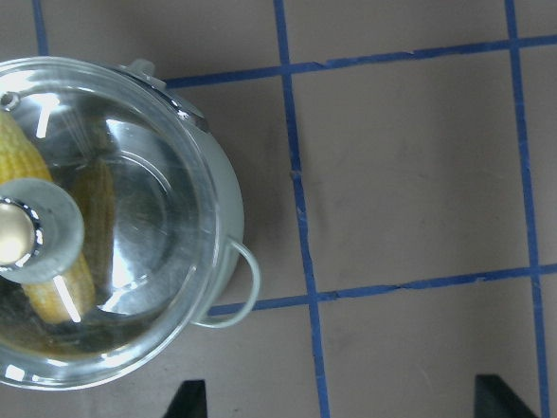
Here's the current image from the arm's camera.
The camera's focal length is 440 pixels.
Operator: how much to nudge the hand left or right for the corn at (62,299)
Robot: left: 7.8 inches
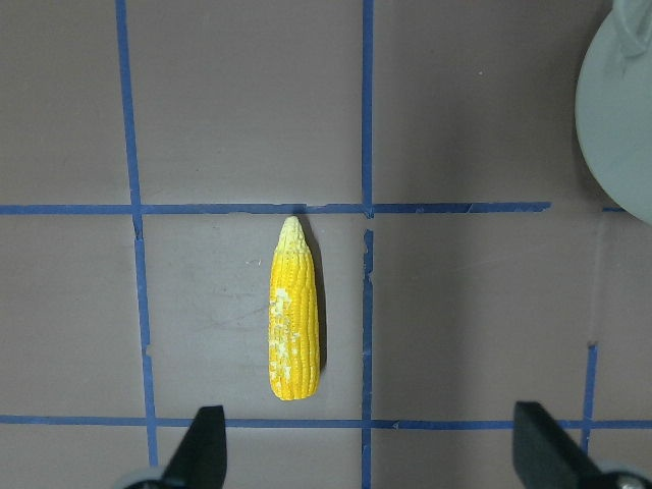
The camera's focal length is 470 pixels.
Operator: how much to nudge the hand left or right for the corn at (292,292)
Robot: left: 1.9 inches
